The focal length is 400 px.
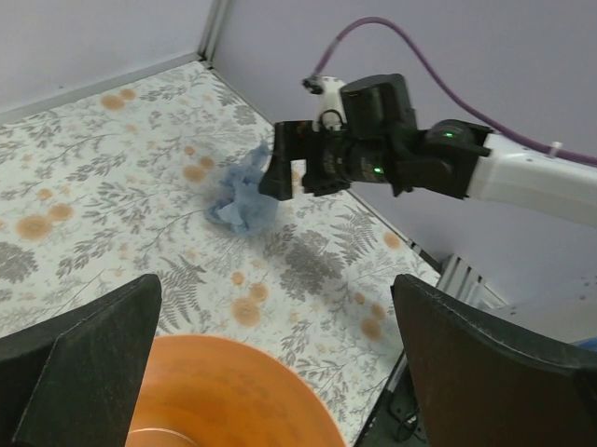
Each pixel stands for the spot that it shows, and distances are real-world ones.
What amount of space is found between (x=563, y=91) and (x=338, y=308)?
1.606 feet

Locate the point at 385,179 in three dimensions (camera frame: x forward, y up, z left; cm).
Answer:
(45.7, 5.0, -9.8)

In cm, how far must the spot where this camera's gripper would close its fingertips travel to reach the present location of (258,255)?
51.3

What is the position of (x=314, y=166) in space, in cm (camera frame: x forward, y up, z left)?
(51.6, 7.3, -2.0)

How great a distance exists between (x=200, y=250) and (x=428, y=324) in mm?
534

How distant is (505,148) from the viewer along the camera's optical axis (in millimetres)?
400

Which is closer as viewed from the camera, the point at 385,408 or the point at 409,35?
the point at 385,408

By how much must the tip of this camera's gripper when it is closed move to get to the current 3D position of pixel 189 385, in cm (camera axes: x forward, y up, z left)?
(22.8, -13.4, 9.7)

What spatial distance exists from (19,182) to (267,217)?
0.358 m

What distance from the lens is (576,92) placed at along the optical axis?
2.048ft

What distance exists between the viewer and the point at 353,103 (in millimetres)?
431

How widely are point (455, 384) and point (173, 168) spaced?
0.653m

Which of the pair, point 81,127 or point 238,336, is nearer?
point 238,336

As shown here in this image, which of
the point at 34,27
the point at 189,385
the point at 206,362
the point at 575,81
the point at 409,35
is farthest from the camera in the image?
the point at 409,35

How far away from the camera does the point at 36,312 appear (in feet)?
1.537

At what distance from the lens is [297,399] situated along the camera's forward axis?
318 mm

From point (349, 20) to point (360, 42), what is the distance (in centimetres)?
4.3

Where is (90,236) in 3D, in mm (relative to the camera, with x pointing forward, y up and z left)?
(552, -18, 293)

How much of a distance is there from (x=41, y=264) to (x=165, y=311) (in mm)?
168

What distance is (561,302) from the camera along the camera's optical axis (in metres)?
0.456

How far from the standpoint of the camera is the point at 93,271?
526mm

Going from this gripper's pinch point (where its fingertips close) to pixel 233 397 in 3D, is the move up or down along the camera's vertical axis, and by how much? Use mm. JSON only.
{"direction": "down", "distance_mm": 144}

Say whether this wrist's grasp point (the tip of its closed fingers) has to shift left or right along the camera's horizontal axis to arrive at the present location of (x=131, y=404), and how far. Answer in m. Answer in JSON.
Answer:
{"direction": "left", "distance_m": 0.043}

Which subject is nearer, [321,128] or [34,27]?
[321,128]

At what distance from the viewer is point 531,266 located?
805mm

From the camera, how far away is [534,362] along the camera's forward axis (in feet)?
0.225

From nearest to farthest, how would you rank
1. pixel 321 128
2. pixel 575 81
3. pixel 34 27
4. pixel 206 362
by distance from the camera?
pixel 206 362, pixel 321 128, pixel 34 27, pixel 575 81
